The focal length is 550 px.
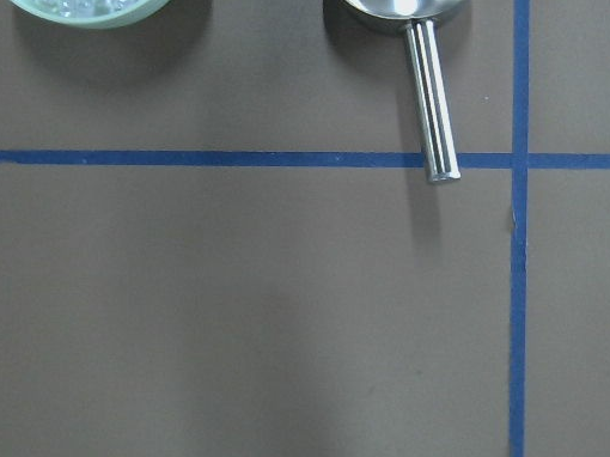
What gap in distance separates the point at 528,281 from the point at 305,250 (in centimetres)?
14.4

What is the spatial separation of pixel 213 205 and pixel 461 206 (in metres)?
0.162

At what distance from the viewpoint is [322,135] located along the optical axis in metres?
0.361

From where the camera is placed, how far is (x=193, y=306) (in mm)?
369

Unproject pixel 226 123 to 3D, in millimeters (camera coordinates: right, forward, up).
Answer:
(-52, 366, 69)

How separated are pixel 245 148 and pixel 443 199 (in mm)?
133

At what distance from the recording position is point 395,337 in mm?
360

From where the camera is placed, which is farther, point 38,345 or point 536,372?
point 38,345

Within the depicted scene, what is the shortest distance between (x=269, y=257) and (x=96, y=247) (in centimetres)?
11.6

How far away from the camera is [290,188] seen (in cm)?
36.3

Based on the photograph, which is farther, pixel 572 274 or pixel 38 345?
pixel 38 345

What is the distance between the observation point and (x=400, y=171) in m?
0.358

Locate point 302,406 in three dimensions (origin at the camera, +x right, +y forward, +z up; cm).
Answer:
(-0.2, 36.5, -11.6)

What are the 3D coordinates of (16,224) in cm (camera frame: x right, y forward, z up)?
(-19.4, 37.6, 0.3)

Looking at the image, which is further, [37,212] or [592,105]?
[37,212]

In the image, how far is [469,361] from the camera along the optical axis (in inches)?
14.03

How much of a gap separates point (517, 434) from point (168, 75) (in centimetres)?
32.6

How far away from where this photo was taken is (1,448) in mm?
379

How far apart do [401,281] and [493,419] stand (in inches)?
4.14

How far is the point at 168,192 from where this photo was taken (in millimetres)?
369

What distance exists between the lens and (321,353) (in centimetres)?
36.3
